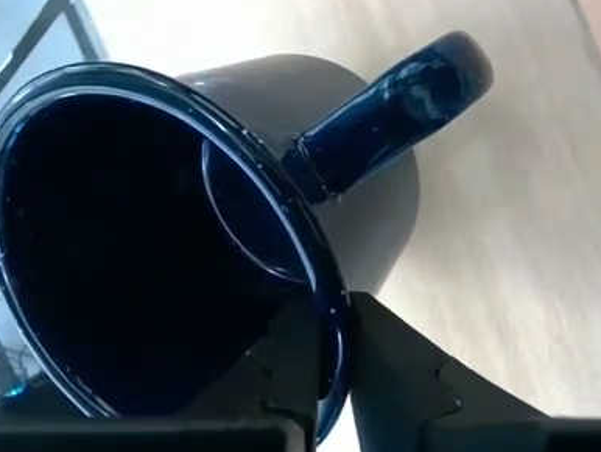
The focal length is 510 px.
The gap between the jaw tips and the handle is about 2.0 inches.
Only counting the approach direction, the dark mug is forward of the fingertip plane by 2.5 inches.
To center the dark mug on the tool axis, the gripper moves 1.8 inches to the left and 0.4 inches up.
